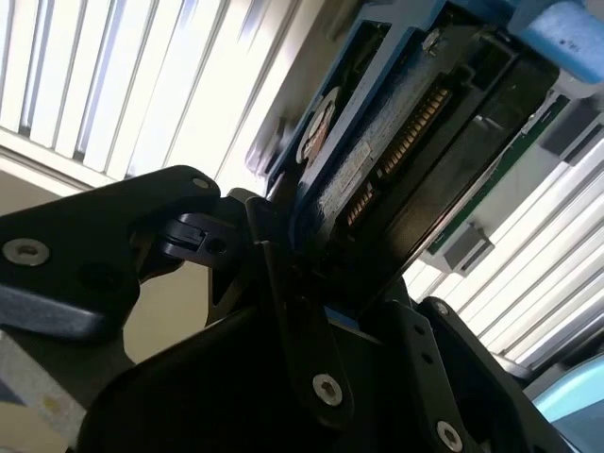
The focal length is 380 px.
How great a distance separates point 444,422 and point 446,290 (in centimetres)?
29.5

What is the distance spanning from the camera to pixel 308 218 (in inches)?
4.96

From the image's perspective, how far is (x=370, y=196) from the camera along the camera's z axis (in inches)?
3.96

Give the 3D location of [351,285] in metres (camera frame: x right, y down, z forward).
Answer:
(0.015, 0.018, 0.108)

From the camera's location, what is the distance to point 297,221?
13.2cm

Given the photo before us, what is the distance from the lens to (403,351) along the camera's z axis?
3.49 inches

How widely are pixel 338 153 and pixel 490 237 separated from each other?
0.24m

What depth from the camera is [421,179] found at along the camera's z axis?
9.4cm

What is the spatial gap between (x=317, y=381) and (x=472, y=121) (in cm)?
6.6

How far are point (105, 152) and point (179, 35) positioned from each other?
0.361ft

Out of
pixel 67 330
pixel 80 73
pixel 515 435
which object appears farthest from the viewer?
pixel 80 73

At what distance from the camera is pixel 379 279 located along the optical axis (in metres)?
0.10

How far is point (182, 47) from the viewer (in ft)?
0.82

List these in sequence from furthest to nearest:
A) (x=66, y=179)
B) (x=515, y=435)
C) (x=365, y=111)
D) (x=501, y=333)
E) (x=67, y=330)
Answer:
1. (x=501, y=333)
2. (x=66, y=179)
3. (x=365, y=111)
4. (x=515, y=435)
5. (x=67, y=330)

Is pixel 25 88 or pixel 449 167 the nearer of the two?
pixel 449 167

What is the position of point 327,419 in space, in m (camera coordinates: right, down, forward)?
(0.004, 0.032, 0.061)

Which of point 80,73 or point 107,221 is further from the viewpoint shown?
point 80,73

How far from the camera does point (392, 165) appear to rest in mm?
97

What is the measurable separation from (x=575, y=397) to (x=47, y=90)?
0.53 metres

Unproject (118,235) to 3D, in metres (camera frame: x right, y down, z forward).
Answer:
(-0.039, 0.002, 0.079)

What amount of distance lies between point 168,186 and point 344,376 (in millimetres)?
66

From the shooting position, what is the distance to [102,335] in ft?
0.21
